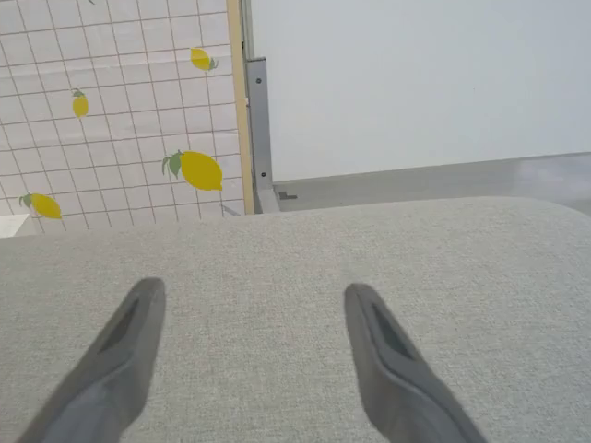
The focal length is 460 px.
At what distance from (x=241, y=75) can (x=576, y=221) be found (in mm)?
586

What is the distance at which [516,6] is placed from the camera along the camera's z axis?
1.024 m

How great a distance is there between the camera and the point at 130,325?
8.5 cm

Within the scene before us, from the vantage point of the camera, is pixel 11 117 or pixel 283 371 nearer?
pixel 283 371

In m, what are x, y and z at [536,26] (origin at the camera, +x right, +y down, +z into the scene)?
(0.508, -0.414, 1.050)

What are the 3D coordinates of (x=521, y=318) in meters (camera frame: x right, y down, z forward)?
(0.146, 0.063, 0.310)

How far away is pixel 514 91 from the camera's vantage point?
1120mm

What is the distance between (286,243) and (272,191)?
29.13 inches

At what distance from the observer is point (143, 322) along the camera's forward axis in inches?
3.40

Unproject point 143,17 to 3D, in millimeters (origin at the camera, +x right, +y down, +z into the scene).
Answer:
(-253, -341, 754)

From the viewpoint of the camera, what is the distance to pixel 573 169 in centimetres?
130.5

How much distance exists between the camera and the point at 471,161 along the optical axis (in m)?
1.204

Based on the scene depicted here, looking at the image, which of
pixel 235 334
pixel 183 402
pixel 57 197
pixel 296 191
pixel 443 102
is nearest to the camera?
pixel 183 402

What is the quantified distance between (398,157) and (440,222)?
764 millimetres

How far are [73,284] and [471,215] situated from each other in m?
0.350

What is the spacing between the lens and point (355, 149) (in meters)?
1.134

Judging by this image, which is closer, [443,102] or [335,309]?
[335,309]

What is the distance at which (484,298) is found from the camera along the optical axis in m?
0.325

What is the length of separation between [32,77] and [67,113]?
8.2cm

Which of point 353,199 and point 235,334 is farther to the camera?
point 353,199

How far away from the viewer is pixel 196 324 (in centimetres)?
29.2

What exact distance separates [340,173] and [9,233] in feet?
2.491

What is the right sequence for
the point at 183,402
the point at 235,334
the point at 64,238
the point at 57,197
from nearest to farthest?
the point at 183,402
the point at 235,334
the point at 64,238
the point at 57,197
